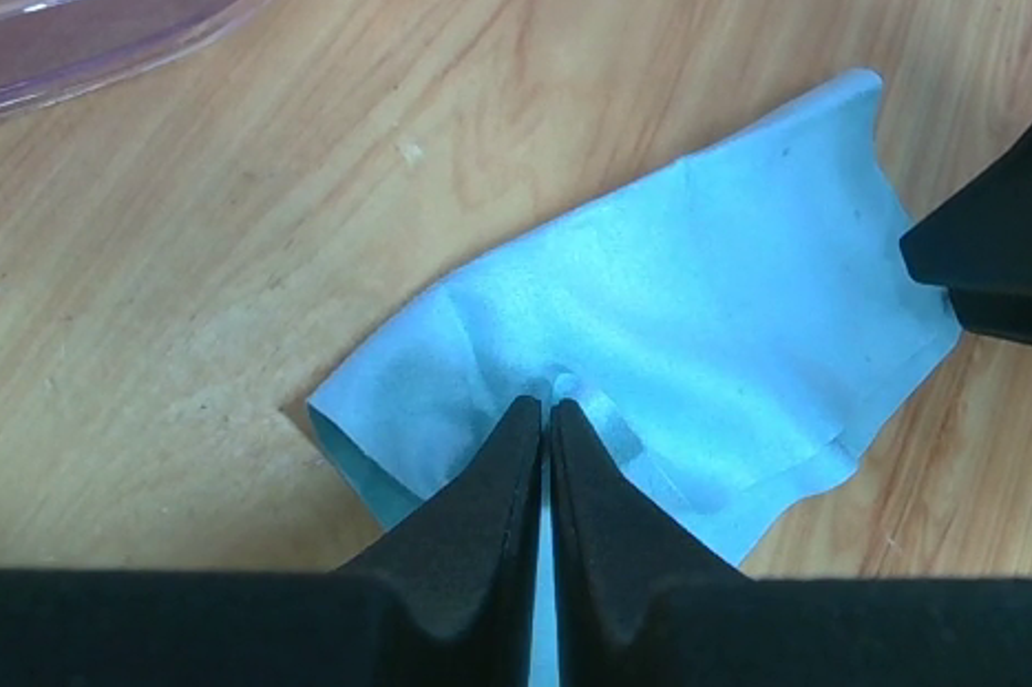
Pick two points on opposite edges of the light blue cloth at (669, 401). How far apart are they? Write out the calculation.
Physical span ≈ 6.9 cm
Opposite edges: (575, 212), (746, 554)
Span in the image = √((746 − 575)² + (554 − 212)²) = 382 px
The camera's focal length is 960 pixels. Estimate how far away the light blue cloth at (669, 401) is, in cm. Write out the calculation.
Distance from the camera = focal length × physical span ÷ span in the image = 960 × 6.9 ÷ 382 = 17.3 cm
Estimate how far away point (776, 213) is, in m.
0.187
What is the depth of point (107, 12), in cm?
11.2
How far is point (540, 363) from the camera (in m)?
0.158
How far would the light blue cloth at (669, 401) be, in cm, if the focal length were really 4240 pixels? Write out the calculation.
Distance from the camera = focal length × physical span ÷ span in the image = 4240 × 6.9 ÷ 382 = 76.6 cm
